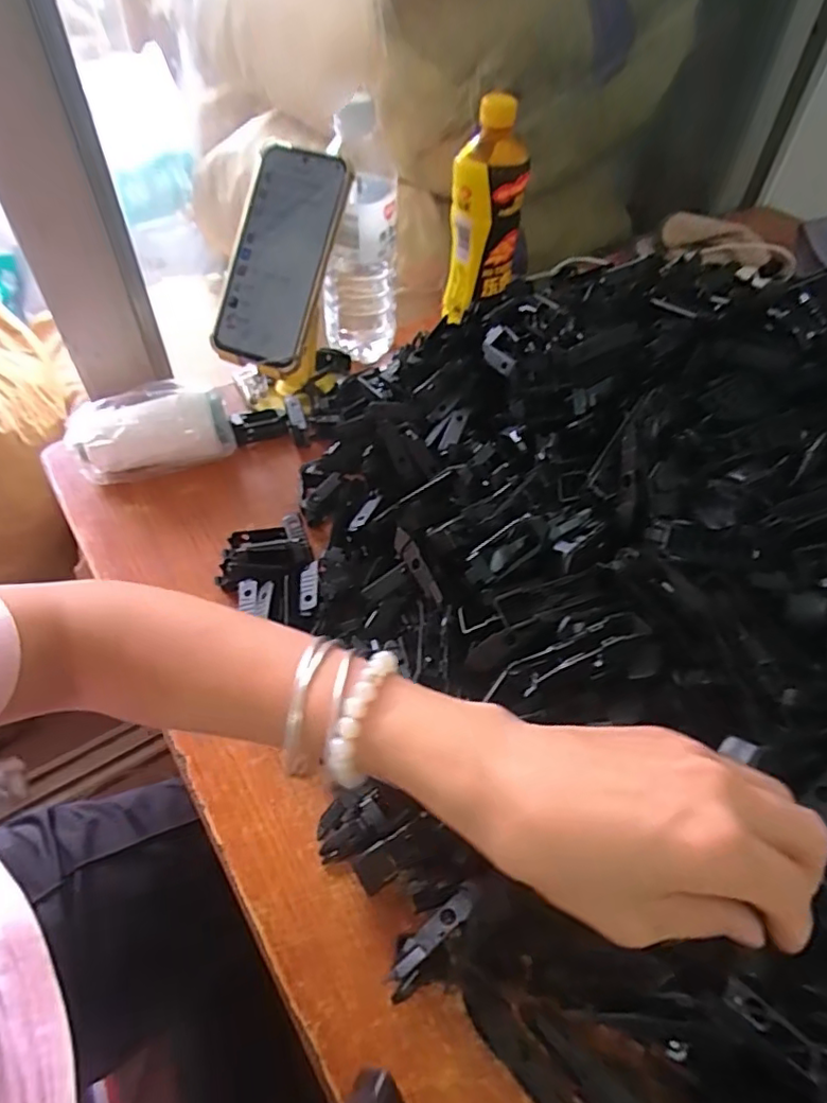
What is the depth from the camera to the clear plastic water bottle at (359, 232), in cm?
54.5
